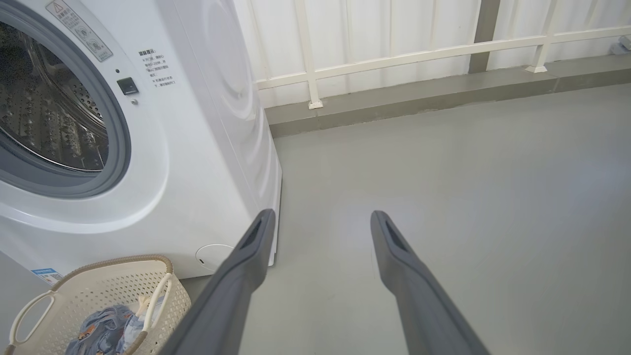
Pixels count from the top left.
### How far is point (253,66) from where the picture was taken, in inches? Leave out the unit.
42.1

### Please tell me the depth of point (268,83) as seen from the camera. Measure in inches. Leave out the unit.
42.7

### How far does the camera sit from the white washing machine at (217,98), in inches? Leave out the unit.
15.5

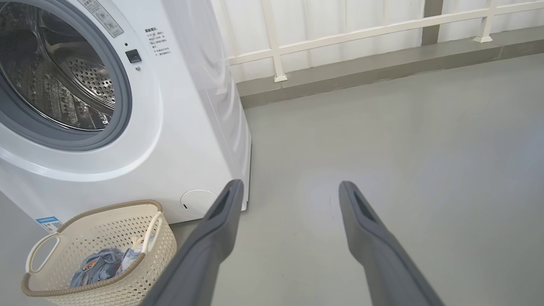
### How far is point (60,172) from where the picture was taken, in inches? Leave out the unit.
22.8

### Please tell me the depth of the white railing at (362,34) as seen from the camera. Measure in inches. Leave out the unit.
44.0

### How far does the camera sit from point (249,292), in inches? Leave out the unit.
19.8

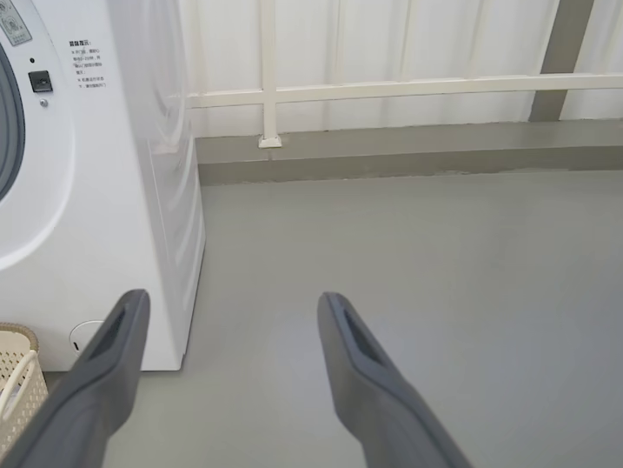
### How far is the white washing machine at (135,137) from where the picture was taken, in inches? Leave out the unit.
16.8

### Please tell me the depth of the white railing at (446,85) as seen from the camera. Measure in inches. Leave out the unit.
47.9

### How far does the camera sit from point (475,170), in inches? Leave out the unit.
51.5

